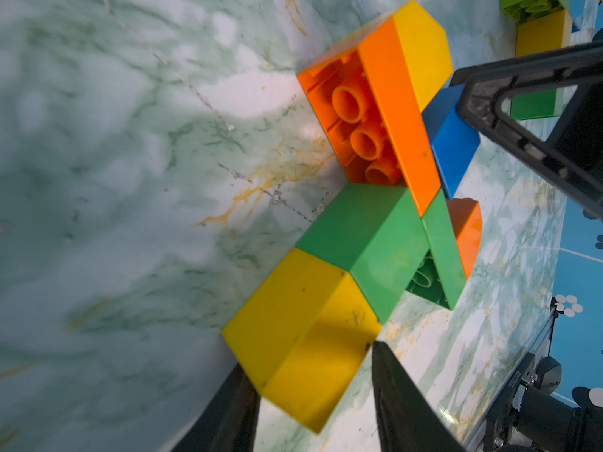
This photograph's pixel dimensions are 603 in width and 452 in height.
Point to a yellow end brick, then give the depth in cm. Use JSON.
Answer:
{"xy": [292, 332], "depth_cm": 7.8}

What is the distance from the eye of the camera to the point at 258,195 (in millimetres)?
93

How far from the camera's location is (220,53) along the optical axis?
7.7 cm

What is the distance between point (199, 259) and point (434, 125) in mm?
103

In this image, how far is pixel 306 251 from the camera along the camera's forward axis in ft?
0.326

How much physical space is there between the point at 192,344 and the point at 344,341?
0.166 feet

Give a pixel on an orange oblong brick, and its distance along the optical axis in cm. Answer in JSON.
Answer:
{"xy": [394, 117], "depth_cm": 8.3}

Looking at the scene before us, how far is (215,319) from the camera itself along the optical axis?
9.1 cm

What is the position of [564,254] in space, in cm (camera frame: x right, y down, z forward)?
(57.8, 5.9, 53.4)

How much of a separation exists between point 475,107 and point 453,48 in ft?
0.281

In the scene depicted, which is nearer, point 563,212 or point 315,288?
point 315,288

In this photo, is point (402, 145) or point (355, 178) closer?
point (402, 145)

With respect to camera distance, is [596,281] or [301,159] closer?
[301,159]

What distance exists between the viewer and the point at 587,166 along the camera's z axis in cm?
10.3

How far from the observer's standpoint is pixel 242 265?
9.3 cm

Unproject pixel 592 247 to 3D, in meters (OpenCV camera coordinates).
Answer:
(0.602, 0.042, 0.499)

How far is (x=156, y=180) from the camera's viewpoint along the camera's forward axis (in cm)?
7.4

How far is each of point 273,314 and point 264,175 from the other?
4.5cm

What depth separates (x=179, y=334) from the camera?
0.085m
